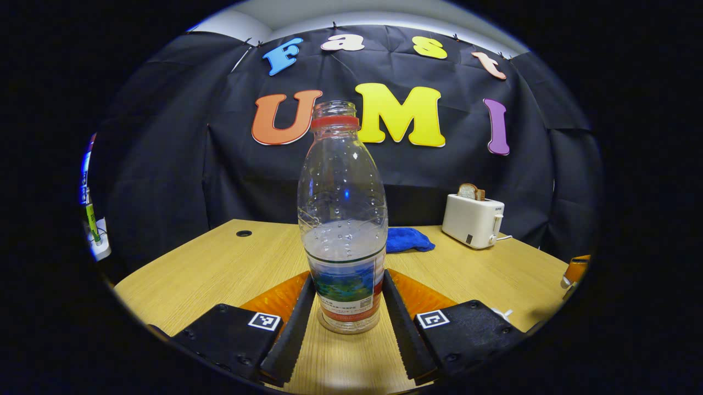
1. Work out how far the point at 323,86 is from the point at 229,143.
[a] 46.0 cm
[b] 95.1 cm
a
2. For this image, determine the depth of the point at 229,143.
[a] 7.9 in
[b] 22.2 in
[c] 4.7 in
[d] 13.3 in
b
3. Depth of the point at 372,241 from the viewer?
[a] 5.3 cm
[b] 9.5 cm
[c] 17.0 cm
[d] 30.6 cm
b
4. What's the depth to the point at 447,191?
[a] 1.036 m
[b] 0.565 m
b
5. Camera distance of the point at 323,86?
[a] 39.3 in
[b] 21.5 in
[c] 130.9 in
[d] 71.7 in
b
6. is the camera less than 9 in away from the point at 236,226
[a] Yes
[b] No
b
